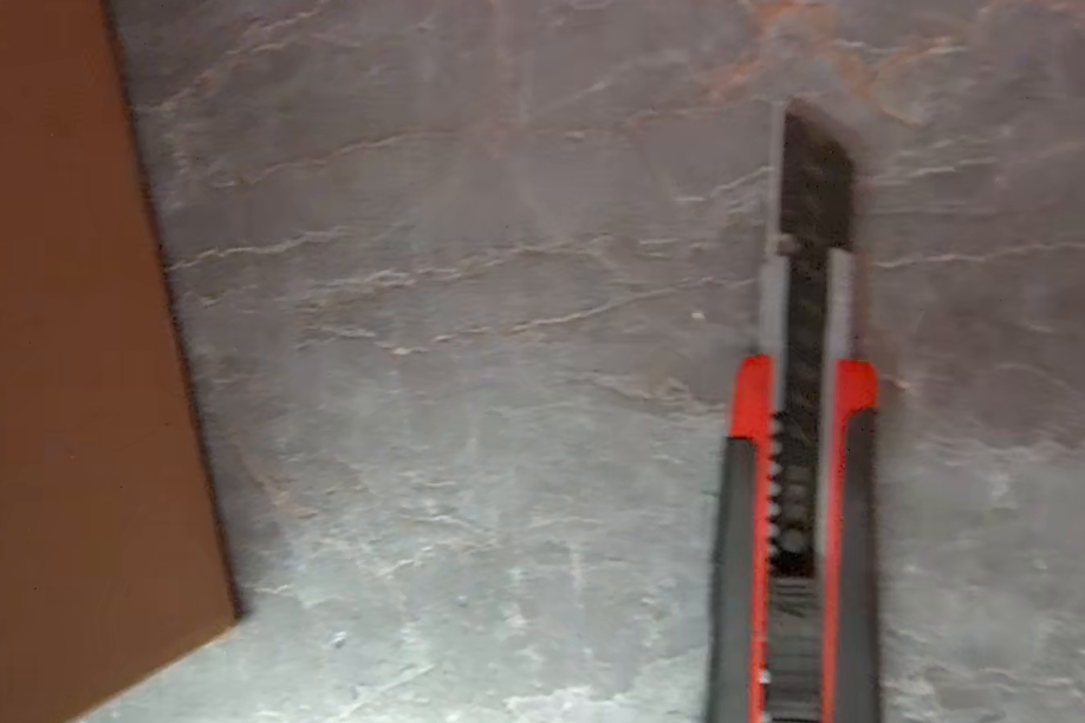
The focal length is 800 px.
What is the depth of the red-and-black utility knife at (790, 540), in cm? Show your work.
Actual size ≈ 3.3 cm
Edge pixels: (715, 536), (873, 545)
Size in pixels = √((873 − 715)² + (545 − 536)²) = 158 px
Depth = focal length × actual size / size in pixels = 800 × 3.3 / 158 = 16.7 cm
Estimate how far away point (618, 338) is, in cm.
18.9
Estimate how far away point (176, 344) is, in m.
0.21
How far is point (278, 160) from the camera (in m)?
0.20
